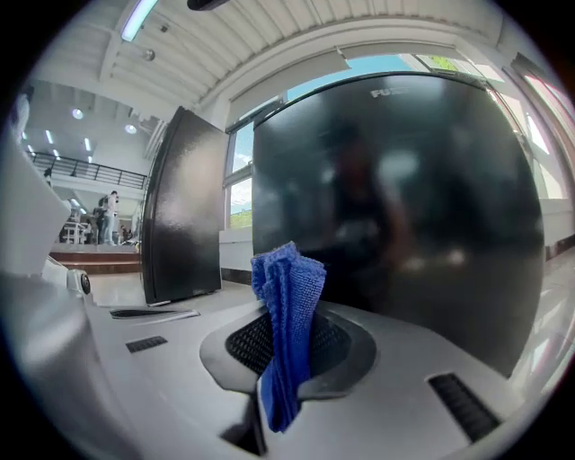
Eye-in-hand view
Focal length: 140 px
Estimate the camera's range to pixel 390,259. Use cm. 10.1 cm
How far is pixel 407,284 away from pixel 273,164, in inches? 7.7 in
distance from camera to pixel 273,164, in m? 0.165 m
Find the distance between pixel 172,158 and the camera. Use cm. 51.1 cm
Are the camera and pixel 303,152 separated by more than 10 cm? Yes
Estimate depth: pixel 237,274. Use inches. 36.6 in
